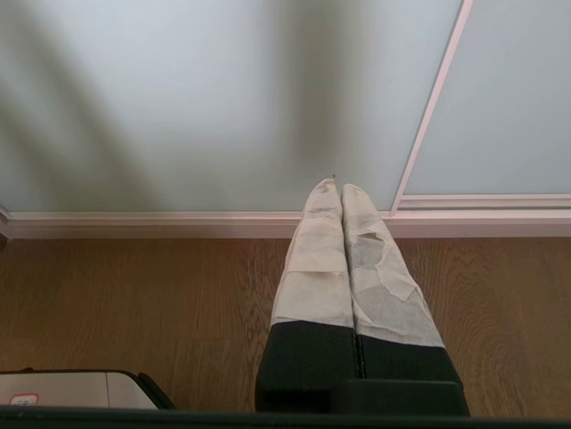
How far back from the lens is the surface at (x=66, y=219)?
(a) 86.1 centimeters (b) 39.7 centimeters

(a)

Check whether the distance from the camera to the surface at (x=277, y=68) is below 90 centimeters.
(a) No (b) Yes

(b)

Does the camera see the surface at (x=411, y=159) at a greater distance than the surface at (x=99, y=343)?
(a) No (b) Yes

(a)

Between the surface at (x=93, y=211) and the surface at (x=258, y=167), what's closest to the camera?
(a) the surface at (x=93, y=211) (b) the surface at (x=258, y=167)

(b)

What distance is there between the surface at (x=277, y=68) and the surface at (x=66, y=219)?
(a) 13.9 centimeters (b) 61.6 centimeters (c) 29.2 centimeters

(b)

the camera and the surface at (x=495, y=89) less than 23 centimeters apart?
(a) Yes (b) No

(b)

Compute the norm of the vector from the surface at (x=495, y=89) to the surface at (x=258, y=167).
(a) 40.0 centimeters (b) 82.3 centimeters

(a)

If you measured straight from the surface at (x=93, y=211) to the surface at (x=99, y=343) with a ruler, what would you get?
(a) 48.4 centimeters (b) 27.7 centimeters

(b)

